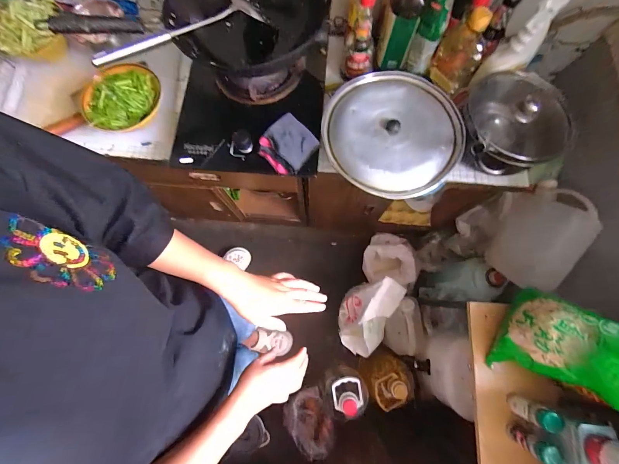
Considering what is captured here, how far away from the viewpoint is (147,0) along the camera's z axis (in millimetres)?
774

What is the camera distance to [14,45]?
0.722 meters

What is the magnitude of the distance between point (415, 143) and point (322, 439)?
3.442ft

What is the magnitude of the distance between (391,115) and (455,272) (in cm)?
68.8

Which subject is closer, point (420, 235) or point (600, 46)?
point (600, 46)

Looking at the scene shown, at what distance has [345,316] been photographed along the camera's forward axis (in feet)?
3.561

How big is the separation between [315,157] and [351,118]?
112 mm

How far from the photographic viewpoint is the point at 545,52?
864 millimetres

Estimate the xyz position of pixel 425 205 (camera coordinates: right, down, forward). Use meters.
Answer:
(0.468, -0.109, 1.138)

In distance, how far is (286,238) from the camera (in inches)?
55.30

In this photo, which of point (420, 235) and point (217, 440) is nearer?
point (217, 440)

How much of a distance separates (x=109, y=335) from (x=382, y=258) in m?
1.082

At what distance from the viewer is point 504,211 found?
3.070ft

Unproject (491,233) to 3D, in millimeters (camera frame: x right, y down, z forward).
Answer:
(628, 6, 967)

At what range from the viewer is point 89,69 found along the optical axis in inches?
33.14

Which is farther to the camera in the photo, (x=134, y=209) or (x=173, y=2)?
(x=173, y=2)

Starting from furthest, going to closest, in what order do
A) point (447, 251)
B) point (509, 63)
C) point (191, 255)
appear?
1. point (447, 251)
2. point (509, 63)
3. point (191, 255)

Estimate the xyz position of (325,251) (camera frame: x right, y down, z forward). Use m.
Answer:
(0.077, 0.098, 1.378)

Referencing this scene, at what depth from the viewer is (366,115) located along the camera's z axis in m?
0.611

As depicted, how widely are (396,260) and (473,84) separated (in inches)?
27.38

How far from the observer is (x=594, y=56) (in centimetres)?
81.5

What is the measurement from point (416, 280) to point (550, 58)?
86.3 centimetres

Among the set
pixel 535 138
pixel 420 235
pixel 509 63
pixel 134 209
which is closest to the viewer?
pixel 134 209
